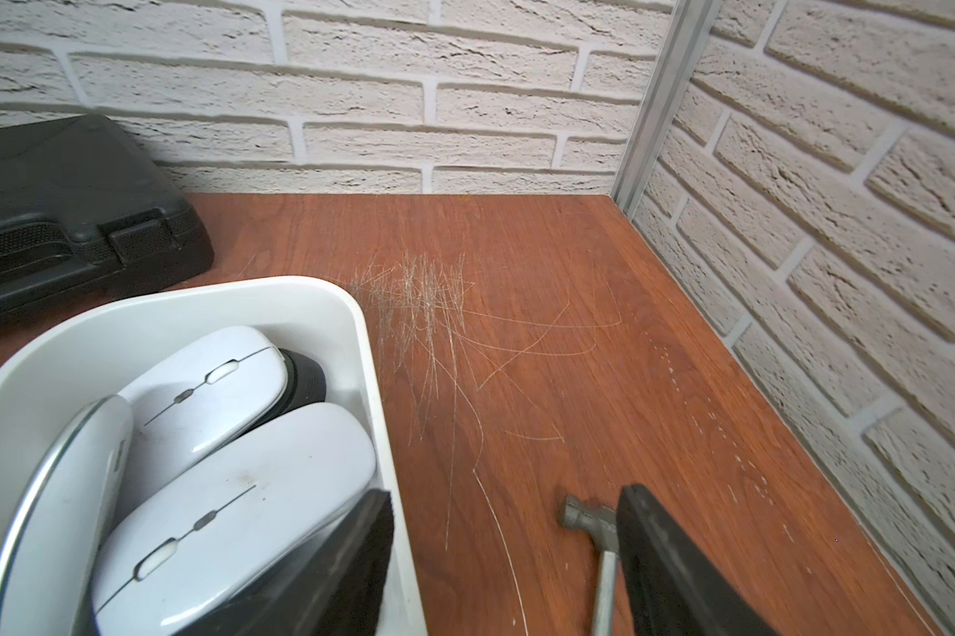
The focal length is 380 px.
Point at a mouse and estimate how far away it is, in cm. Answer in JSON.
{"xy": [200, 539], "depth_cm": 15.1}
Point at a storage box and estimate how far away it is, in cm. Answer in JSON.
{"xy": [104, 346], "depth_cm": 20.8}
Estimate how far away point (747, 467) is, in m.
0.280
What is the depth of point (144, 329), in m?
0.218
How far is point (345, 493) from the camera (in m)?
0.176
